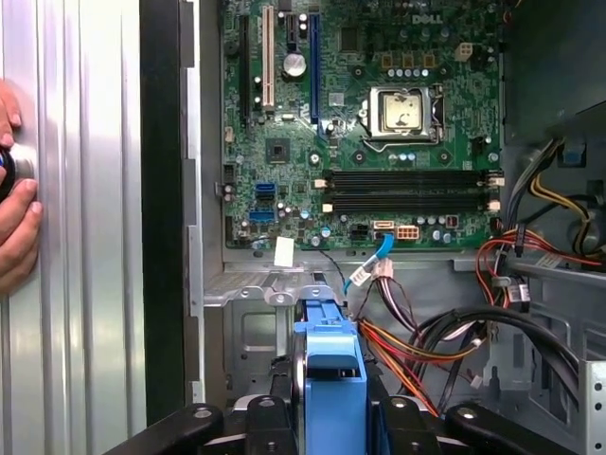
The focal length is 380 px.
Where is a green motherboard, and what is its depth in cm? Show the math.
Position in the image: (363, 116)
Opposite edges: (223, 124), (500, 124)
Apparent size = 500 - 223 = 277 px
True size ~ 24.5 cm
Distance = focal length * true size / apparent size = 380 * 24.5 / 277 = 33.6 cm
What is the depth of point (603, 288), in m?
0.216
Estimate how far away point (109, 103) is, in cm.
35.0
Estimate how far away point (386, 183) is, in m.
0.326
